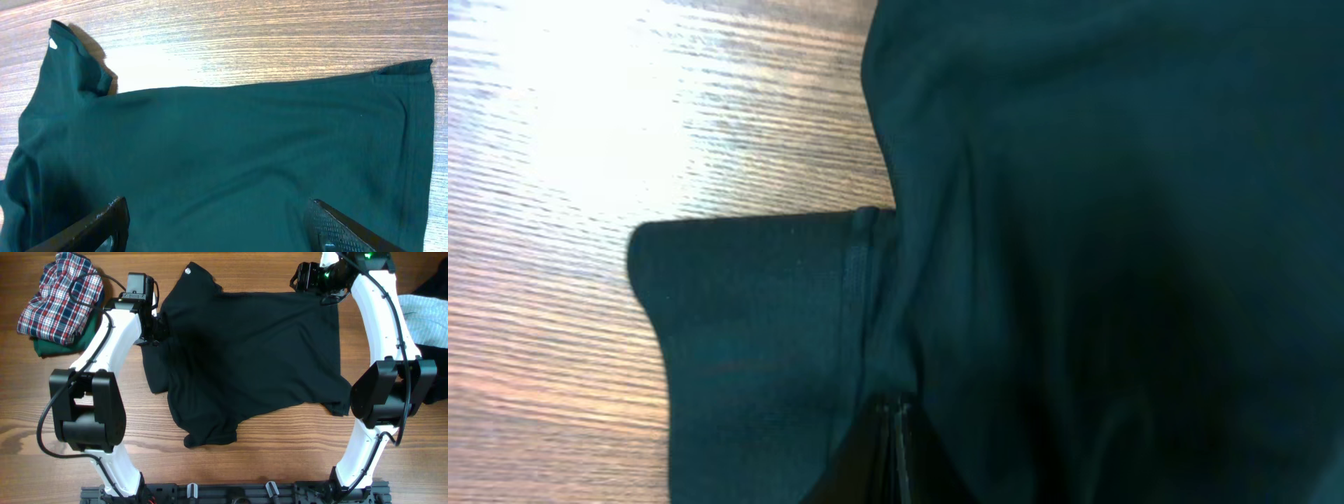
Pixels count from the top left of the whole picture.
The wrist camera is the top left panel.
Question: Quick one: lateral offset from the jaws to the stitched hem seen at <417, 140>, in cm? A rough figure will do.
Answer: 18 cm right

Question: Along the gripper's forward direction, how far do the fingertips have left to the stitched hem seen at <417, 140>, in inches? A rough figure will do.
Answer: 4 in

